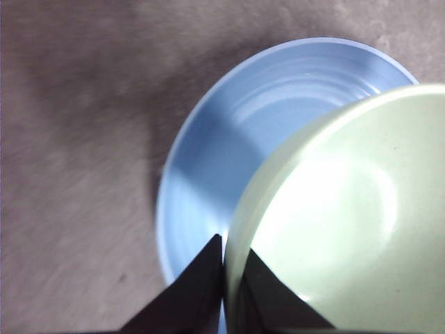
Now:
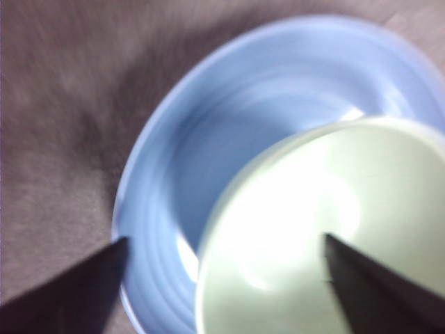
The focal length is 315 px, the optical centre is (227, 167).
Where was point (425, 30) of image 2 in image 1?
[406, 49]
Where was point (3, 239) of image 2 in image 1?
[60, 217]
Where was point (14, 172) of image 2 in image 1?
[74, 160]
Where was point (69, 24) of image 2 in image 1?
[124, 40]
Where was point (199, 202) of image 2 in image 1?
[224, 189]
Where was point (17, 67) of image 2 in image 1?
[82, 74]
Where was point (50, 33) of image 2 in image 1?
[109, 47]
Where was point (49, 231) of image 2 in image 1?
[99, 211]
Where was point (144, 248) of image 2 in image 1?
[180, 226]
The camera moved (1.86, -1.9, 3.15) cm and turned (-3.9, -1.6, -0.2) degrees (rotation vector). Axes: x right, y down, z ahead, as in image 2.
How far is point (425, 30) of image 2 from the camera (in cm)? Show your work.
In image 1: (406, 49)
Lens distortion: small
Without the rotation = (406, 49) rotated by (3.9, 1.6, 0.2) degrees = (424, 22)
Shift in y = 22 − 30 = -8 px, too small to triangulate
Estimated depth ≈ 18.9 cm
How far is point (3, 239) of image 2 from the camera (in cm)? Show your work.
In image 1: (60, 217)
Lens distortion: small
Without the rotation = (60, 217) rotated by (3.9, 1.6, 0.2) degrees = (72, 194)
Shift in x = 72 − 3 = 69 px
Pixels from centre = 72 − 227 = -155 px
Depth = (focal length × move right − pixels from centre × move ahead) / shift = (315 × 1.86 − (-155) × 3.15) / 69 = (585.9 − (-488.25)) / 69 = 1074.15 / 69 = 15.6 cm
